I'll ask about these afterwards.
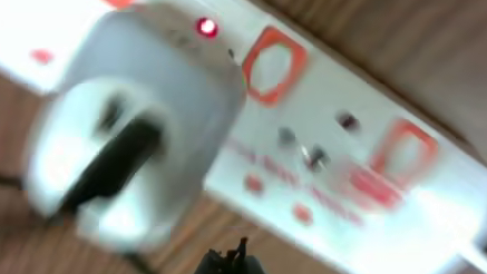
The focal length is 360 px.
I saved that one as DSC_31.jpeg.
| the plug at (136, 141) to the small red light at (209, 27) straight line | 4.7 cm. |
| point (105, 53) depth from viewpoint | 8.4 cm. |
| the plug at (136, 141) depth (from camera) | 8.1 cm. |
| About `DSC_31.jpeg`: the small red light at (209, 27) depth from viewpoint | 11.0 cm. |
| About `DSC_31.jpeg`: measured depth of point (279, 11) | 12.8 cm. |
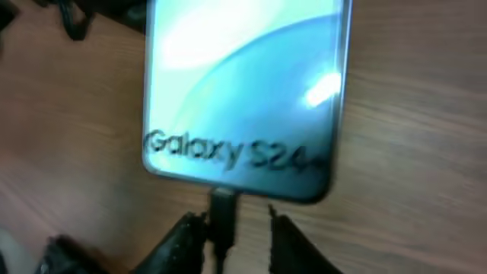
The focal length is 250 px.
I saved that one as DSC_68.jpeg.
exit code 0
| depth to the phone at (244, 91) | 8.2 cm. |
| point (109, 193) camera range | 39.9 cm. |
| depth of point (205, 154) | 8.9 cm. |
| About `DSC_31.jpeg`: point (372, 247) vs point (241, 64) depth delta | 2.8 cm. |
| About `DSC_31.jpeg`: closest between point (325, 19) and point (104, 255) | Point (325, 19). |
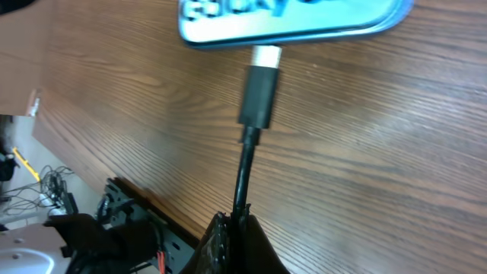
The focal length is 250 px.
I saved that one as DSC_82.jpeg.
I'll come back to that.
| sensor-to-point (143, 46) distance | 45.3 cm. |
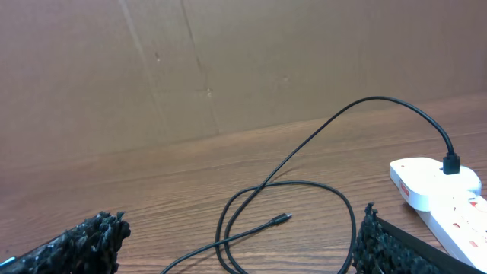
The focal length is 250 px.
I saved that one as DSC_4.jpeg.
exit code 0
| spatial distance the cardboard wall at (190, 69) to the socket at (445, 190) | 53.1 cm. |
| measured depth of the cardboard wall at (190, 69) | 60.3 cm. |
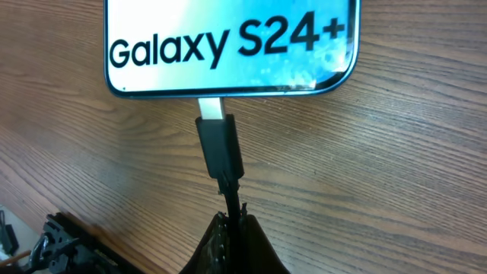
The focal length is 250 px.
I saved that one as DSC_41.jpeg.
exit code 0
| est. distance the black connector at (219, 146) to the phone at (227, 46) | 3.1 cm. |
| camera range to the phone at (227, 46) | 6.6 cm. |
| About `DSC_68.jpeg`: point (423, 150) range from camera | 24.7 cm. |
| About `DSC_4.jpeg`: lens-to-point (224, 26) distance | 55.3 cm. |
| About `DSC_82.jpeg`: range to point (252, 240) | 7.0 cm. |
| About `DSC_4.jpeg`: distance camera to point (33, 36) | 61.6 cm. |
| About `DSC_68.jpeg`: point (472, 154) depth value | 23.2 cm. |
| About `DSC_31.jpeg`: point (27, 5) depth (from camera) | 11.2 cm. |
